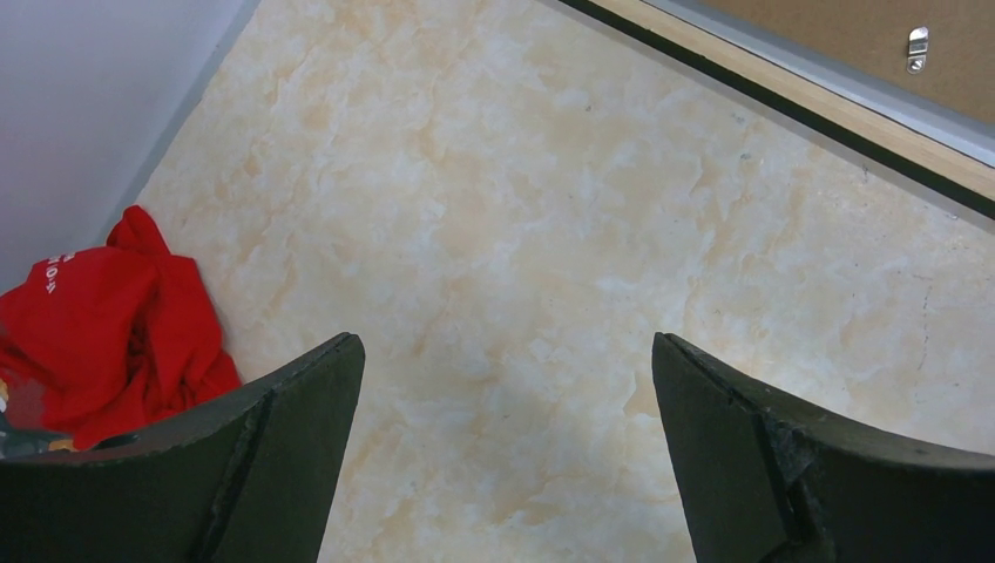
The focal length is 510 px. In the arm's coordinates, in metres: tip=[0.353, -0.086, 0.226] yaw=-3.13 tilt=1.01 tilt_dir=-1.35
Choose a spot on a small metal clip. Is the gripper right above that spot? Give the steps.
Small metal clip: pixel (920, 34)
Going straight down, the gripper lands at: (602, 341)
Gap right in the picture ≈ 0.194 m
Gap up in the picture ≈ 0.184 m
Picture right, in the arm's axes = (cos(yaw), sin(yaw)) = (cos(-3.13), sin(-3.13)) = (-1.000, -0.012)
Picture up, in the arm's axes = (-sin(yaw), cos(yaw)) = (0.012, -1.000)
Move = gap right × picture right + gap up × picture up = 0.194 × (-1.000, -0.012) + 0.184 × (0.012, -1.000) = (-0.192, -0.186) m
Goal = tip + move = (0.353, -0.086) + (-0.192, -0.186) = (0.161, -0.272) m
Distance to move = √((-0.192)² + (-0.186)²) = 0.267 m
Lined up (within 0.02 m)? 0.267 ≥ 0.02, so no
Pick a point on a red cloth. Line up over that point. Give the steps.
Red cloth: pixel (108, 321)
Going straight down, the gripper lands at: (602, 341)
Gap right in the picture ≈ -0.369 m
Gap up in the picture ≈ 0.013 m
Picture right, in the arm's axes = (cos(yaw), sin(yaw)) = (cos(-3.13), sin(-3.13)) = (-1.000, -0.012)
Picture up, in the arm's axes = (-sin(yaw), cos(yaw)) = (0.012, -1.000)
Move = gap right × picture right + gap up × picture up = -0.369 × (-1.000, -0.012) + 0.013 × (0.012, -1.000) = (0.369, -0.009) m
Goal = tip + move = (0.353, -0.086) + (0.369, -0.009) = (0.722, -0.095) m
Distance to move = √(0.369² + (-0.009)²) = 0.369 m
Lined up before the move (within 0.02 m)? 0.369 ≥ 0.02, so no
